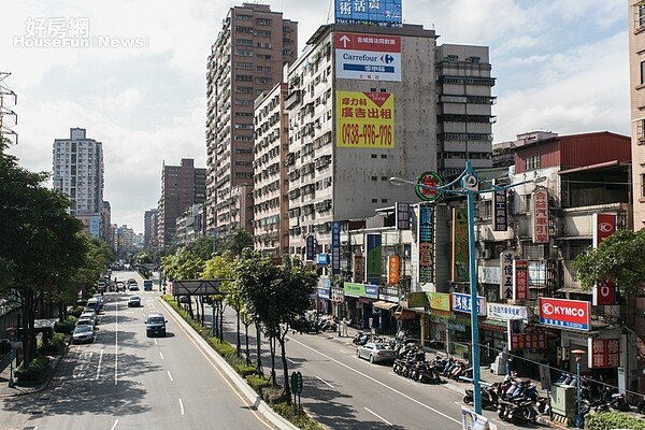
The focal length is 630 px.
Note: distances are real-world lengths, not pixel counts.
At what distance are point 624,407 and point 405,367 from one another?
40.8ft

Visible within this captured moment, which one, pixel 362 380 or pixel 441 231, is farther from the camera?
pixel 441 231

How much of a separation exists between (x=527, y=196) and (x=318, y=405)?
58.8 feet

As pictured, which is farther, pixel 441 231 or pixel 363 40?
pixel 363 40

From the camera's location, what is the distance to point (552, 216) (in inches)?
1368

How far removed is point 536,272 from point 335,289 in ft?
114

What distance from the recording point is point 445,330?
46.2 meters

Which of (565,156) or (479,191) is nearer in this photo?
(479,191)

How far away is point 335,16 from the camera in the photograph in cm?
7388

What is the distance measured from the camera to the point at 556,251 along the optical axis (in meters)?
34.8

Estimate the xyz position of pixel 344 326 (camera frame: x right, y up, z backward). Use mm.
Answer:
(2160, -10906, -61562)

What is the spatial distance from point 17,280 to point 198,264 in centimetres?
3241

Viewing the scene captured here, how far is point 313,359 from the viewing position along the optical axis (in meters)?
44.2

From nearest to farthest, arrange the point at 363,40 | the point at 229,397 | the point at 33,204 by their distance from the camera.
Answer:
1. the point at 229,397
2. the point at 33,204
3. the point at 363,40

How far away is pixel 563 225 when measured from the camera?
113ft

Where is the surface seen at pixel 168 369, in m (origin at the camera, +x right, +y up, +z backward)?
(-9.81, -9.81, -39.94)

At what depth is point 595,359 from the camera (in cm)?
2952

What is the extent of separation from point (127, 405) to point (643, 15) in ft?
105

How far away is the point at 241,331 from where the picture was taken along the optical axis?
6094 centimetres

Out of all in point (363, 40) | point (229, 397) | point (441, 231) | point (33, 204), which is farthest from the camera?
point (363, 40)

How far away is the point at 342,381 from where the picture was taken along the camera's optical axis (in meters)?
35.8

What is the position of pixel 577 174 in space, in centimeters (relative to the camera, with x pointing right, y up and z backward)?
(1400, 221, -3444)

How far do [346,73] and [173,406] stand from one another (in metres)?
50.9
